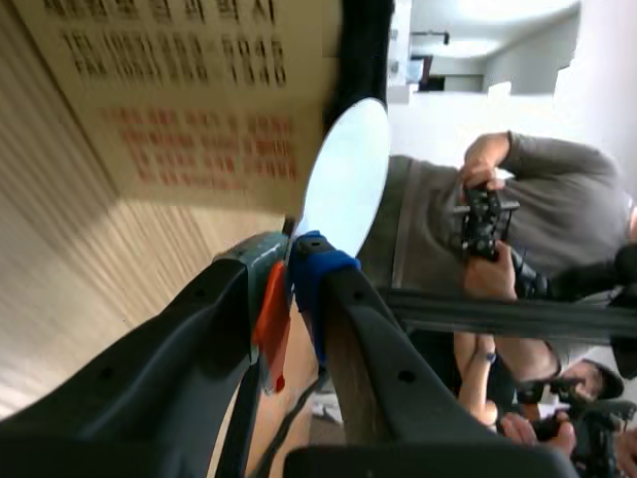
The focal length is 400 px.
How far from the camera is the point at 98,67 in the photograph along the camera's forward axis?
13.3 centimetres

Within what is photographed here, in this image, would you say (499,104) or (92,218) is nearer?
(92,218)

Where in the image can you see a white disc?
(348, 177)

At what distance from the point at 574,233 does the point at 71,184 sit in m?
0.973

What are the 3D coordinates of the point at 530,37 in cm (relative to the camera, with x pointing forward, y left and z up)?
(243.2, -131.6, 125.1)

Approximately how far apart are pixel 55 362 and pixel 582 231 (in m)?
0.989

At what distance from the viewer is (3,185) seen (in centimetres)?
13.3

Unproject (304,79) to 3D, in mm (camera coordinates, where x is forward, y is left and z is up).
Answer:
(121, 4, 48)

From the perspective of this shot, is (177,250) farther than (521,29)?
No

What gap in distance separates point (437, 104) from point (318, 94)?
7.729 feet

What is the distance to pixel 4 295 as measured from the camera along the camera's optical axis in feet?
0.448

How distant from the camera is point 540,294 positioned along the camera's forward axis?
83.9 cm

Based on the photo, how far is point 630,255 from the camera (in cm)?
81.1

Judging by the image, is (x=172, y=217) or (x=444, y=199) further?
(x=444, y=199)

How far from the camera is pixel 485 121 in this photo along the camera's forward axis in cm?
222.7

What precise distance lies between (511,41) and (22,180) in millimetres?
2990

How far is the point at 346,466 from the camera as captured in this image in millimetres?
41

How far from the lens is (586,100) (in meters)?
2.065

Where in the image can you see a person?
[507, 240]
